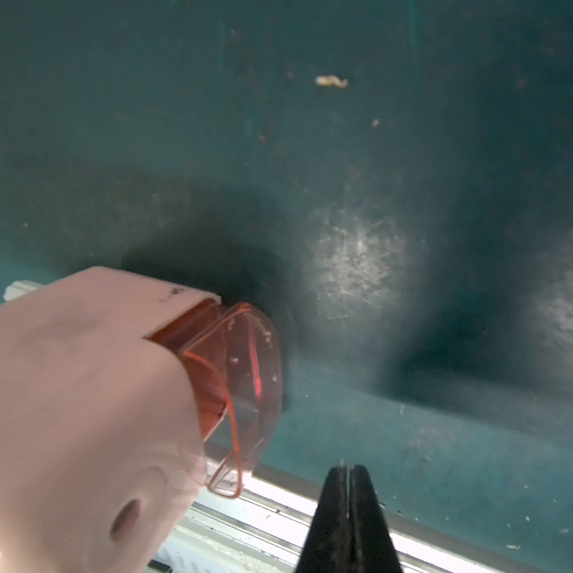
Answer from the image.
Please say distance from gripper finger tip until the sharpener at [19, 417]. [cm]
7.5 cm.

